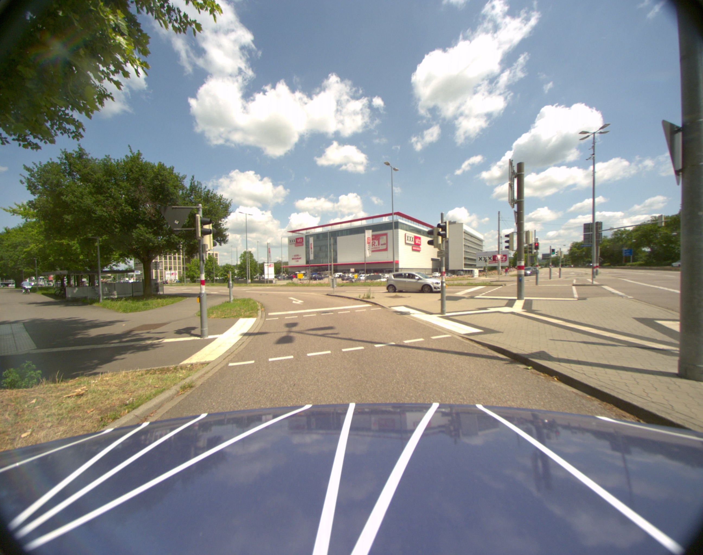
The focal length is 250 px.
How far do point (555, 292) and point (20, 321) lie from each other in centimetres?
2751

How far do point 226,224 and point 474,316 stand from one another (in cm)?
2317

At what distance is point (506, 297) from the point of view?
13800 millimetres

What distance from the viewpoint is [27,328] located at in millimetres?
9712

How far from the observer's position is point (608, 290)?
14.2 metres

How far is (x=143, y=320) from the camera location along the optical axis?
35.1 feet

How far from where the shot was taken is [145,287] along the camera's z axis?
77.9 ft

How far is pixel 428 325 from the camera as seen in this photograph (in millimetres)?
7774

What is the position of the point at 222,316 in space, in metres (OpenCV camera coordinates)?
(-5.55, 1.55, 10.53)

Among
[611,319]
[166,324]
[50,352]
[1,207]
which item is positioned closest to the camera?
[50,352]

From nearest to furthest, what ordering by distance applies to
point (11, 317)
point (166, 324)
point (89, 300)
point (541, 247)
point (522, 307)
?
1. point (166, 324)
2. point (522, 307)
3. point (11, 317)
4. point (541, 247)
5. point (89, 300)

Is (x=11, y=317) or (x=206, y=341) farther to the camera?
(x=11, y=317)

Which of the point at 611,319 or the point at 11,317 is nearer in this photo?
the point at 611,319

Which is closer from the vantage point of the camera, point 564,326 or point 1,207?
point 564,326

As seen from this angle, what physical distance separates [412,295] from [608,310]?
9.81 meters

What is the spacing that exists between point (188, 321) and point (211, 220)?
11.3m

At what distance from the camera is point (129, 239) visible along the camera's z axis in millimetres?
18276

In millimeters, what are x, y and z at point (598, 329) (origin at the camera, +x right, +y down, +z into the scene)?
(6351, 1264, 6376)

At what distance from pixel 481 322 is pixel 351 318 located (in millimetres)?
4395

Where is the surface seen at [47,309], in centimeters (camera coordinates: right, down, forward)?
(-1917, 182, 1550)

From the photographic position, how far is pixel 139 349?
629 cm

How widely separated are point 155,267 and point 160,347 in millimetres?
22586

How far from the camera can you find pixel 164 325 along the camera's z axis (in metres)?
9.27
